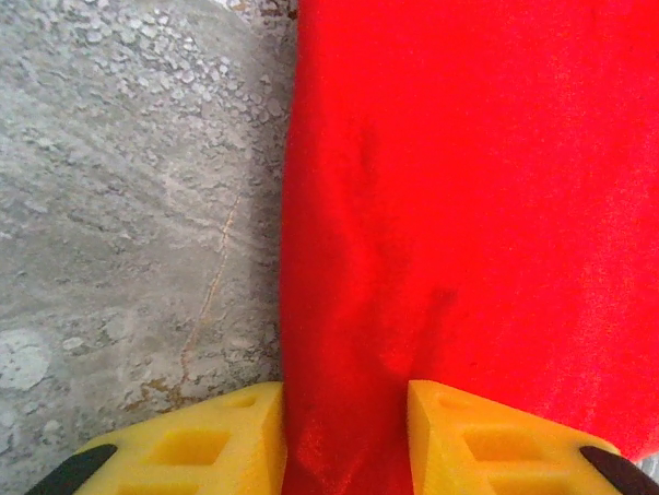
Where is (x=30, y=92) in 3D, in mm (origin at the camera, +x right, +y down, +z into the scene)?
(-48, -25, 69)

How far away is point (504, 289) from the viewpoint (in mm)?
115

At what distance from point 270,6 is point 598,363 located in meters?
0.14

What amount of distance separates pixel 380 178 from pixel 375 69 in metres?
0.03

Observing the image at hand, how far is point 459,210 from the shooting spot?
0.356 ft

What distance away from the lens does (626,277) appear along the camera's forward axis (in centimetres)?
13.9

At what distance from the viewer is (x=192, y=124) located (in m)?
0.08

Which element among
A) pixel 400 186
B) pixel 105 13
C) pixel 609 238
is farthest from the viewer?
pixel 609 238

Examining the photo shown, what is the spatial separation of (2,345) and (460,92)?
10.8 centimetres

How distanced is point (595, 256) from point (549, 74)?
0.06 meters

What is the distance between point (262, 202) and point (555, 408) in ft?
0.35

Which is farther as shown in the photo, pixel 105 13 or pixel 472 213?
pixel 472 213

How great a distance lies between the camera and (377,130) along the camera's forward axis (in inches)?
3.85

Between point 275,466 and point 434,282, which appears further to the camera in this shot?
point 434,282

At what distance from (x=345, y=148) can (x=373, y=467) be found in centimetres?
7.2

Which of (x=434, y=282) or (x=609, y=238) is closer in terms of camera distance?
(x=434, y=282)

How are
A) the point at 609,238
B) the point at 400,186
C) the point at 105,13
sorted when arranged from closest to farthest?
the point at 105,13, the point at 400,186, the point at 609,238

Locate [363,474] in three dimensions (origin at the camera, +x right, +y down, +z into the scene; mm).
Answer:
(8, 51, 96)

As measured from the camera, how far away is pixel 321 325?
0.298ft

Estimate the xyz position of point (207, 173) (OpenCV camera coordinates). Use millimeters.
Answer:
(-24, -14, 84)

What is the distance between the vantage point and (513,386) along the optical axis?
11.7cm

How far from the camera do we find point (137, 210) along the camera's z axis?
0.08 meters

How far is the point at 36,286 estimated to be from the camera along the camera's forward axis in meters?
0.07
